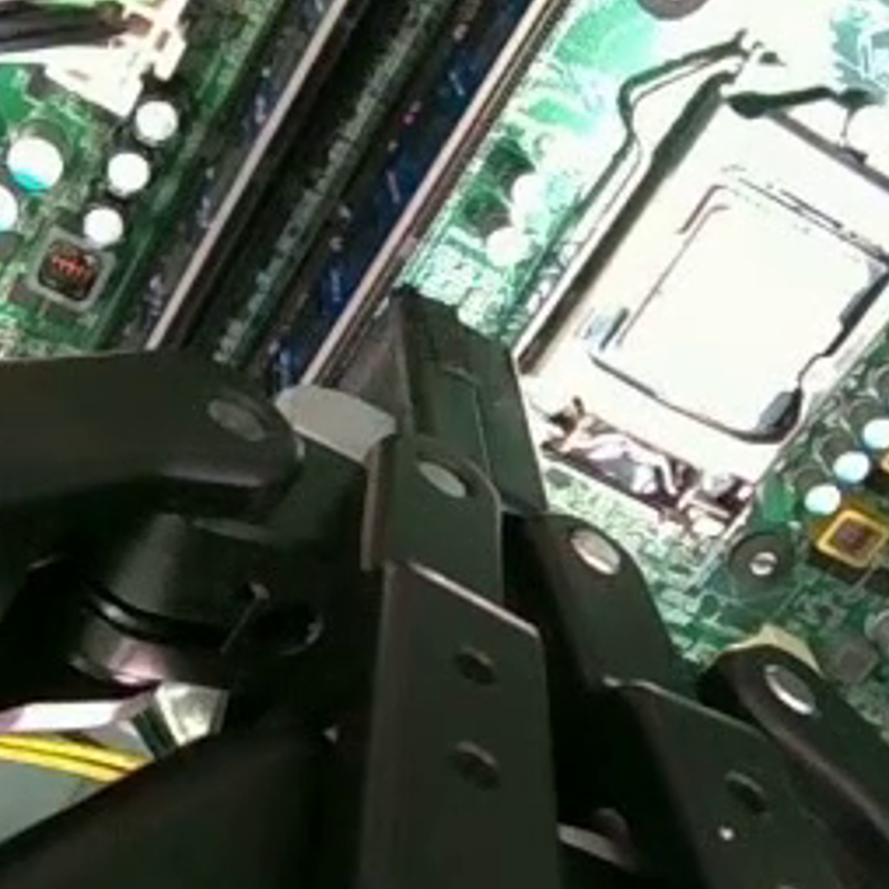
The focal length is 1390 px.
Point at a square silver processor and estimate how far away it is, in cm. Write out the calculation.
Location: (747, 274)
Opposite edges: (588, 470), (839, 152)
Size in pixels = sqrt((839 - 588)^2 + (470 - 152)^2) = 405 px
Physical size: about 6.4 cm
Depth = focal length * physical size / size in pixels = 1390 * 6.4 / 405 = 22.0 cm
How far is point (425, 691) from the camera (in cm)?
9.1
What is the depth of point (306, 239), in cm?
20.9
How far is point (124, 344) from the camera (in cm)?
21.3
